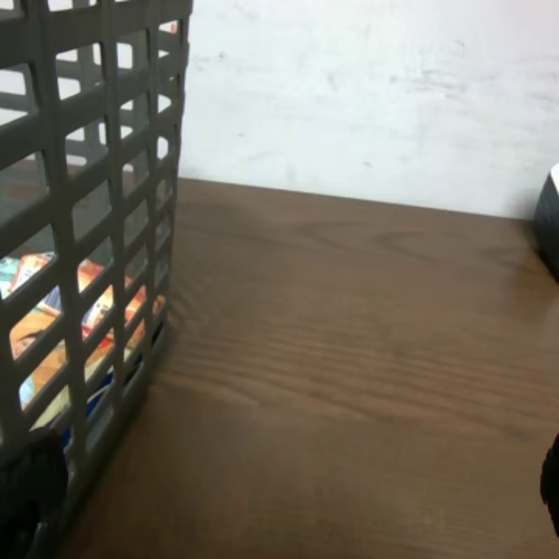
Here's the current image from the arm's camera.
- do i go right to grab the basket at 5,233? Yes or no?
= No.
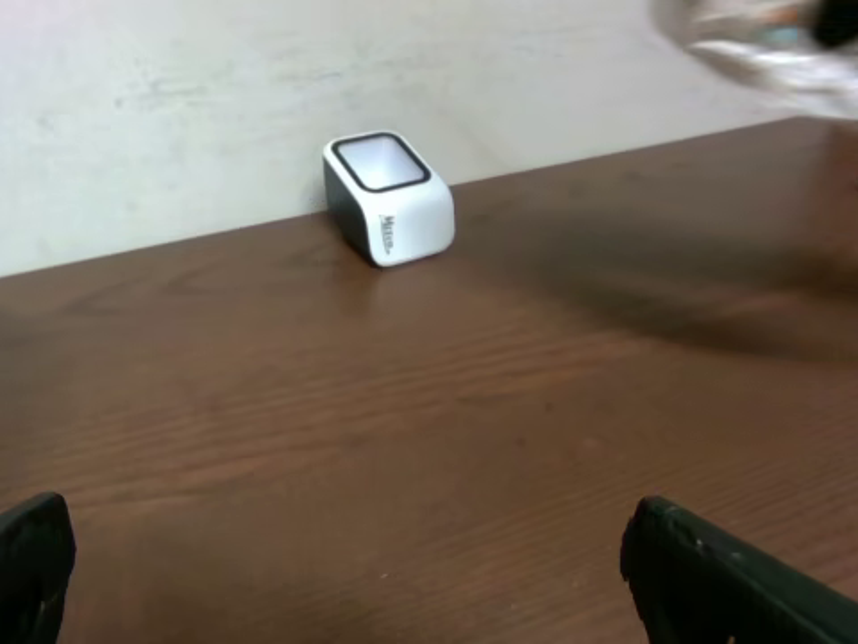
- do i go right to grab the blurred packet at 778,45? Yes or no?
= Yes.
